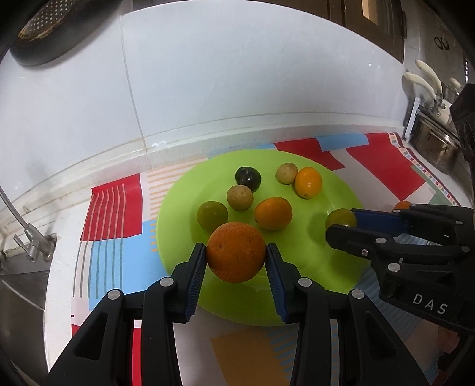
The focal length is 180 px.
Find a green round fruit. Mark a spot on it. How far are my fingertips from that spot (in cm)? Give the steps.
Where the fingertips would meet: pixel (235, 249), depth ≈ 13.1 cm
Green round fruit: pixel (211, 215), depth ≈ 16.4 cm
Ahead = object depth − fingertip depth = 16.4 − 13.1 = 3.3 cm
Right of the fingertips ≈ -2.1 cm
Down from the fingertips ≈ -2.2 cm
Distance = √(ahead² + right² + down²) = √(3.3² + (-2.1)² + (-2.2)²) = 4.5 cm
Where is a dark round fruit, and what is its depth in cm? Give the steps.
Pixel: (246, 176)
Edges: (236, 171), (260, 184)
Size in the image = √((260 − 236)² + (184 − 171)²) = 27 px
Actual size ≈ 3.1 cm
Depth = focal length × actual size / size in the image = 180 × 3.1 / 27 = 20.7 cm
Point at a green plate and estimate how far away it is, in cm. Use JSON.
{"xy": [248, 302], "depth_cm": 11.7}
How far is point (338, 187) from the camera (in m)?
0.196
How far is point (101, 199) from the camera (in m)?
0.204
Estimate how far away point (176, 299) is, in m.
0.068
